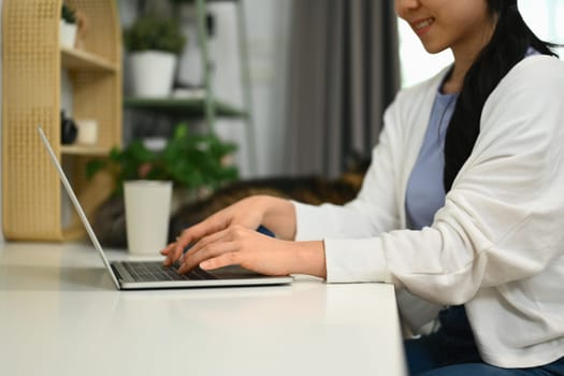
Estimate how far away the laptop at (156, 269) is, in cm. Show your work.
Edge pixels: (37, 130), (291, 283)
Actual span ~ 37.8 cm
Span in the image = sqrt((291 - 37)**2 + (283 - 130)**2) = 297 px
Focal length ~ 690 px
Distance from the camera = focal length * actual span / span in the image = 690 * 37.8 / 297 = 87.8 cm
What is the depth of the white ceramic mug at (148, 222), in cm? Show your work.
Edge pixels: (148, 180), (148, 255)
Actual span ~ 14.3 cm
Span in the image = 255 - 180 = 75 px
Distance from the camera = focal length * actual span / span in the image = 690 * 14.3 / 75 = 131.6 cm
